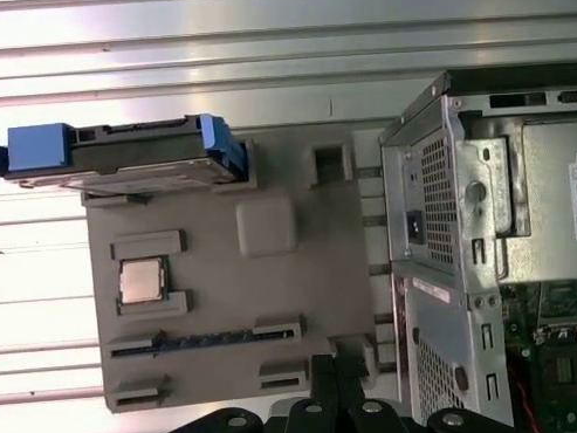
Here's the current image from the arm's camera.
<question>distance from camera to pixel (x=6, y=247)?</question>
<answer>About 15.1 inches.</answer>
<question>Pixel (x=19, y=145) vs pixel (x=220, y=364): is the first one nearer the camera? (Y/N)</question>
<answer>Y.</answer>
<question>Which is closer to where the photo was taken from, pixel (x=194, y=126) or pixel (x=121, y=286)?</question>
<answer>Pixel (x=194, y=126).</answer>
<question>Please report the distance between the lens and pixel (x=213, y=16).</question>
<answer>About 14.9 inches.</answer>
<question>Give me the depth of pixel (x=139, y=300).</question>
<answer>About 14.2 inches.</answer>
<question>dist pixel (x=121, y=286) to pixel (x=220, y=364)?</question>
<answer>About 3.9 inches.</answer>
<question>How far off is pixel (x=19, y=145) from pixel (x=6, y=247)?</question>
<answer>About 7.9 inches.</answer>
